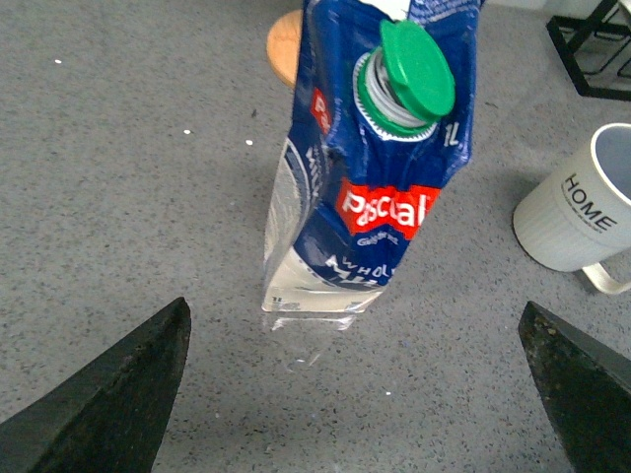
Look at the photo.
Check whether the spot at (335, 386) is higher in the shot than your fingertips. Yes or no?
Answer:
No
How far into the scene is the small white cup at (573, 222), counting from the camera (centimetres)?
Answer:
28.5
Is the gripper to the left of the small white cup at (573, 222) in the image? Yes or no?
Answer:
Yes
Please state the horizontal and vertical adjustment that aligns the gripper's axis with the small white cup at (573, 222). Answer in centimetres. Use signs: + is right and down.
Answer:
[18.0, 6.0]
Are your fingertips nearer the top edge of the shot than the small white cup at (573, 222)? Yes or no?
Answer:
No
